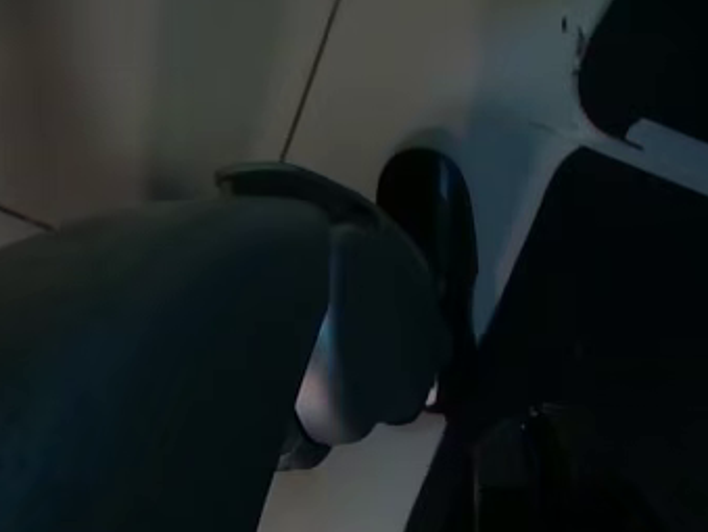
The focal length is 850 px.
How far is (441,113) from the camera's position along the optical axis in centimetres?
59.7

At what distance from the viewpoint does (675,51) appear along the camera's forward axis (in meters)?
0.551

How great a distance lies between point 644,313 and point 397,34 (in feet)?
0.859

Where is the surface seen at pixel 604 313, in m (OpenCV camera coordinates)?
(0.179, 0.034, 0.588)

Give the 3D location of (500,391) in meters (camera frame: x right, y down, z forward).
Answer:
(0.108, 0.092, 0.615)

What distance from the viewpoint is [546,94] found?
1.893ft

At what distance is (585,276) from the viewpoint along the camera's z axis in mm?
587

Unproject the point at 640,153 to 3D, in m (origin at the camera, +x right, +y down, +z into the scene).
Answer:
(0.197, -0.078, 0.565)

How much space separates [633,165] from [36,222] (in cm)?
44.4

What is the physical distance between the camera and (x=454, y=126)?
1.954ft

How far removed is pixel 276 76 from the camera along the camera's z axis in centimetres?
61.9

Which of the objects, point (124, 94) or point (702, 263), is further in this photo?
point (124, 94)

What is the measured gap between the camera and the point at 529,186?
58.8cm

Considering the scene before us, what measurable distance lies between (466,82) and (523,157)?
0.214 feet

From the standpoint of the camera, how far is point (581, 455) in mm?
84

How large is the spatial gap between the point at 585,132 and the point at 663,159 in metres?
0.056

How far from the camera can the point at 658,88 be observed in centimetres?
55.7

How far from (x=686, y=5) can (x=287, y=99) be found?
28.2 centimetres
